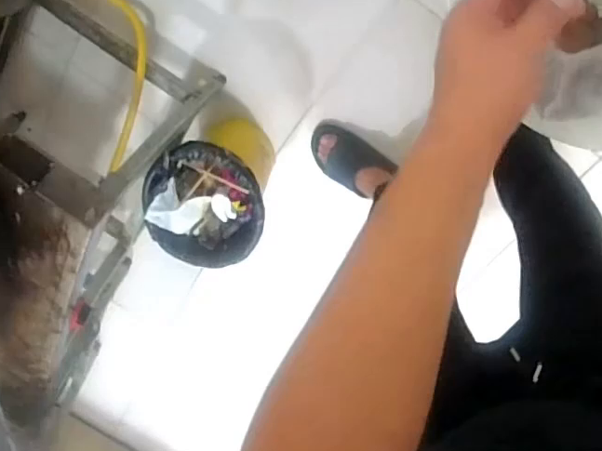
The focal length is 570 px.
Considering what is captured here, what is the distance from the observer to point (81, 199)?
824mm

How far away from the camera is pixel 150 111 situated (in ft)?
4.977

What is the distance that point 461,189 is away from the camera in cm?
32.3

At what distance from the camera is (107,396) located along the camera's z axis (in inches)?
94.26

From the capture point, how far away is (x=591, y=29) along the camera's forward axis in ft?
1.859

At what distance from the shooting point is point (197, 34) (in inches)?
53.60

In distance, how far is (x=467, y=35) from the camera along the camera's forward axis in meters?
0.341

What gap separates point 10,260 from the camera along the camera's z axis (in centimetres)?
87.2
